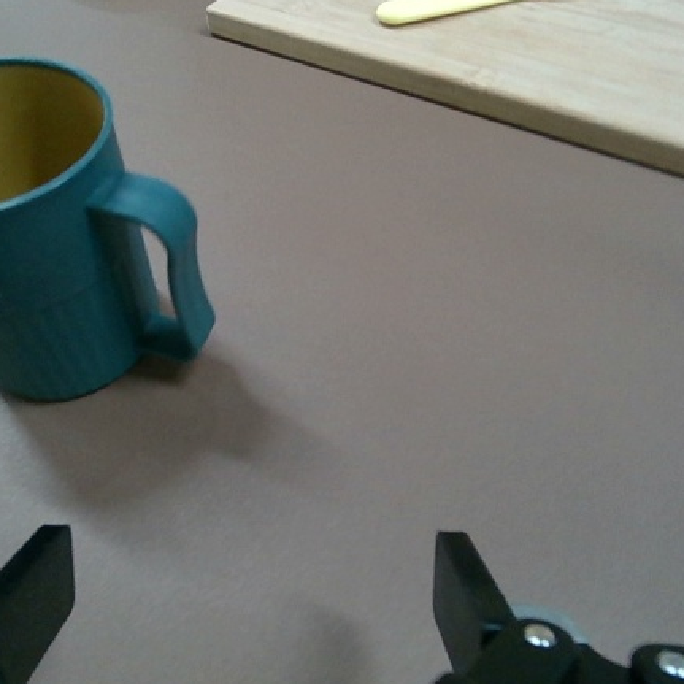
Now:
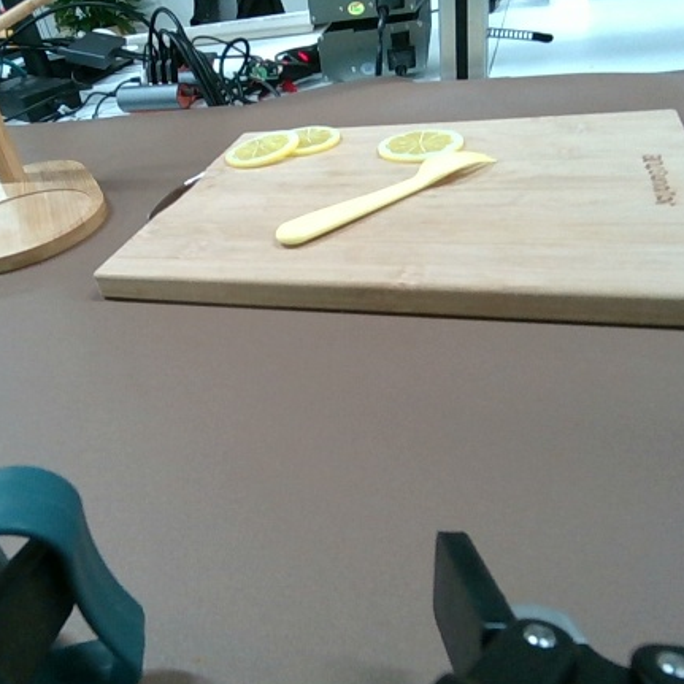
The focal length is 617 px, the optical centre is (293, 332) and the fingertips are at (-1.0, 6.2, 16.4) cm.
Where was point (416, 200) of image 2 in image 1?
[514, 9]
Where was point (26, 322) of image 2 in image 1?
[140, 40]
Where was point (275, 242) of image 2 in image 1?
[374, 17]
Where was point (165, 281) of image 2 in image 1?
[269, 31]
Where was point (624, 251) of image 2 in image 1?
[675, 102]
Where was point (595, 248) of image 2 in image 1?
[652, 92]
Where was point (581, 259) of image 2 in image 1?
[634, 99]
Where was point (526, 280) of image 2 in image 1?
[578, 105]
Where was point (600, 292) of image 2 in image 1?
[636, 131]
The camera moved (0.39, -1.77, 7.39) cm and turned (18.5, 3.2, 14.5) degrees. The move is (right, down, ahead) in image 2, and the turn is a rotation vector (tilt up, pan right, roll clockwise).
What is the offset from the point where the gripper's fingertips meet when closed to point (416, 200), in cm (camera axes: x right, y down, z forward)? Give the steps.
In image 1: (514, 9)
Lens distortion: small
Corrected for the turn = (514, 9) rotated by (-18.5, -3.2, -14.5) degrees = (401, 200)
Parallax in x = 401 - 416 = -15 px
Pixels from centre = 401 - 293 = 108 px
Depth = (focal length * move right - pixels from centre * move ahead) / parallax = (617 * 0.39 - 108 * 7.39) / (-15) = (240.63 - 798.12) / (-15) = -557.49 / (-15) = 37.2 cm
Right of the camera = (x - centre x) * depth / focal length = (416 - 293) * 37.2 / 617 = 7.4 cm
Down from the camera = (y - centre y) * depth / focal length = (200 - 332) * 37.2 / 617 = -8.0 cm
From the fingertips = (right, down, depth) - fingertips = (7.4, -8.0, 37.2) - (-1.0, 6.2, 16.4) = (8.4, -14.2, 20.8) cm
Would closing now pinch that exact spot? no
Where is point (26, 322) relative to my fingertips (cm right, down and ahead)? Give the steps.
In image 1: (140, 40)
Lens distortion: small
Corrected for the turn = (140, 40) rotated by (-18.5, -3.2, -14.5) degrees = (77, 301)
Parallax in x = 77 - 26 = 51 px
Pixels from centre = 77 - 293 = -216 px
Depth = (focal length * move right - pixels from centre * move ahead) / parallax = (617 * 0.39 - (-216) * 7.39) / 51 = (240.63 - (-1596.24)) / 51 = 1836.87 / 51 = 36.0 cm
Right of the camera ≈ -15.8 cm
Down from the camera ≈ -0.6 cm
From the fingertips = (right, down, depth) - fingertips = (-15.8, -0.6, 36.0) - (-1.0, 6.2, 16.4) = (-14.8, -6.8, 19.6) cm
Would closing now pinch that exact spot? no
